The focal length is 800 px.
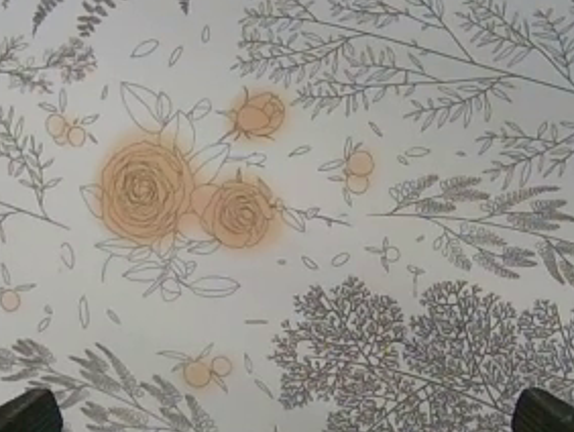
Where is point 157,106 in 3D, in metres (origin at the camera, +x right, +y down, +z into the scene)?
(-0.052, -0.044, 0.331)

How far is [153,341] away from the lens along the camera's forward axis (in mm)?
328

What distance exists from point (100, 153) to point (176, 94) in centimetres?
4.0

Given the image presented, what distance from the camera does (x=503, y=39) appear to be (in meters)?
0.303

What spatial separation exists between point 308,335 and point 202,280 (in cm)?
4.9

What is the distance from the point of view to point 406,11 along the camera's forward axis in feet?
1.021

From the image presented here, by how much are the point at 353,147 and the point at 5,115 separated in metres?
0.150

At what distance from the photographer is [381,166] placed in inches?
12.22

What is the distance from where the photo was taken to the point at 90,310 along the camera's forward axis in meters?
0.334

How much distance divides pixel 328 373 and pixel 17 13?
19.9 centimetres

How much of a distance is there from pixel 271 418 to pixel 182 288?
0.064 meters

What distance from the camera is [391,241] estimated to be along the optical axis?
308 mm

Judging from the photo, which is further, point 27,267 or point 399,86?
point 27,267

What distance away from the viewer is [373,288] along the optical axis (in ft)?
1.013

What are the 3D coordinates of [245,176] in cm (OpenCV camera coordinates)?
(-1.7, -1.5, 32.2)

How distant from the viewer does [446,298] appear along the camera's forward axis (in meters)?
0.303

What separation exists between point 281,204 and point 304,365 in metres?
0.064

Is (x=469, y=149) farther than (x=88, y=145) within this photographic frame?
No

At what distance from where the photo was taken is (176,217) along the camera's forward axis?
0.328 meters

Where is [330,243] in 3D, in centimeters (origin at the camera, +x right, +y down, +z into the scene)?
(1.7, 1.1, 31.3)
